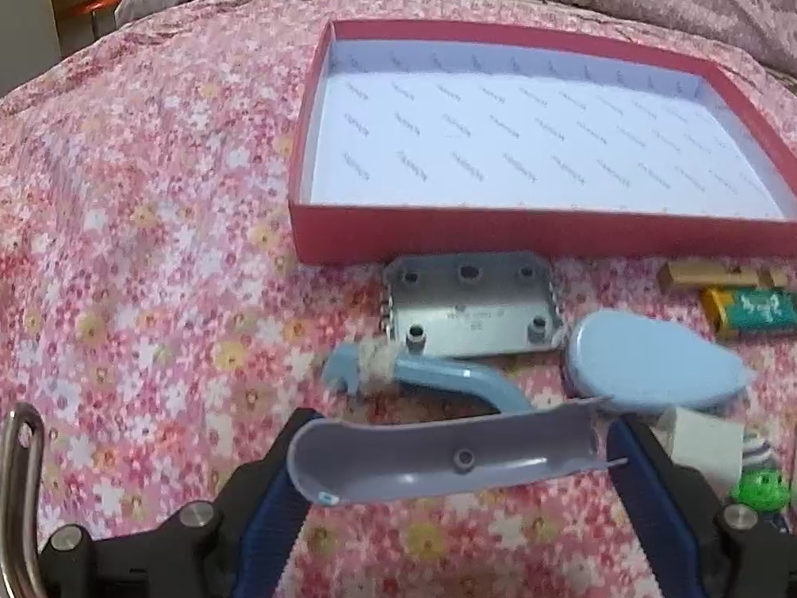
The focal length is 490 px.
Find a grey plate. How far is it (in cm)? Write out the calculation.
Position in the image: (469, 312)
Edge pixels: (386, 308), (556, 303)
Span in pixels = √((556 - 386)² + (308 - 303)²) = 170 px
Actual span ≈ 6.5 cm
Depth = focal length × actual span / span in pixels = 490 × 6.5 / 170 = 18.7 cm
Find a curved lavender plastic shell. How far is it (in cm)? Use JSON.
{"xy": [404, 454], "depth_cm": 10.0}
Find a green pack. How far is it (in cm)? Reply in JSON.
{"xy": [761, 308], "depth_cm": 19.7}
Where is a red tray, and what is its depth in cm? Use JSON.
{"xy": [549, 232], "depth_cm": 19.3}
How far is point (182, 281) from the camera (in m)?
0.177
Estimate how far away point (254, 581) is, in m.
0.068
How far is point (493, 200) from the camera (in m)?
0.223
